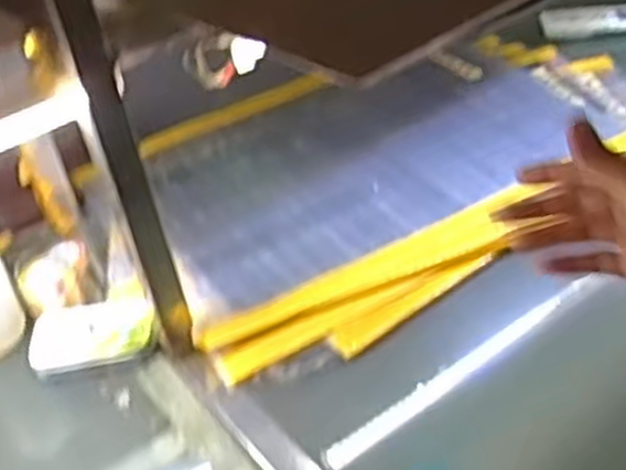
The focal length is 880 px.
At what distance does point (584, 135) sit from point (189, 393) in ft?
1.451

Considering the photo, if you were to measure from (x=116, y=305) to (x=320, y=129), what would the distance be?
15.02 inches

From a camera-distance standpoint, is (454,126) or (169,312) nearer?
(169,312)

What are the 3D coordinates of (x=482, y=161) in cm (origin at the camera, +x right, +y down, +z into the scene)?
(18.5, -8.0, 95.5)

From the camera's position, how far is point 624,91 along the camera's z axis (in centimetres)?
104.5

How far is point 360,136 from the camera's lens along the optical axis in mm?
1060

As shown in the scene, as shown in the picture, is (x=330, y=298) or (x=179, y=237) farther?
(x=179, y=237)

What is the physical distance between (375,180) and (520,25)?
0.359 metres

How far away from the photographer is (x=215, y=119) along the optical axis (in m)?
1.119

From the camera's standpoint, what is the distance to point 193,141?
1.095m

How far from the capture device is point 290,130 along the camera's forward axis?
1.089 m

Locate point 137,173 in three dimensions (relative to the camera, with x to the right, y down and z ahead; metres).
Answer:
(-0.136, -0.047, 0.688)

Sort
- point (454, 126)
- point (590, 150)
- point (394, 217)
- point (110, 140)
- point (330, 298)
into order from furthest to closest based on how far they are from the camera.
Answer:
point (454, 126)
point (394, 217)
point (330, 298)
point (110, 140)
point (590, 150)

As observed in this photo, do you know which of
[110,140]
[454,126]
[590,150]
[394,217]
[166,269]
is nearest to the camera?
[590,150]

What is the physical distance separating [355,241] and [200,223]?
176mm

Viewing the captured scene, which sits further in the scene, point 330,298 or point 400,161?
point 400,161

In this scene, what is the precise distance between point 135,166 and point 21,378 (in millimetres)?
296

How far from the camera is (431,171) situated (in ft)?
3.186

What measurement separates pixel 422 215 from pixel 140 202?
325mm

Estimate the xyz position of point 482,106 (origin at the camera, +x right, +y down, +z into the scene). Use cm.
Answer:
(20.4, -15.5, 105.7)

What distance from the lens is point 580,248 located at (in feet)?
1.695

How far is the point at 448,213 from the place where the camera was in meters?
0.902

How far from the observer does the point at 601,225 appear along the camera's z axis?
20.25 inches
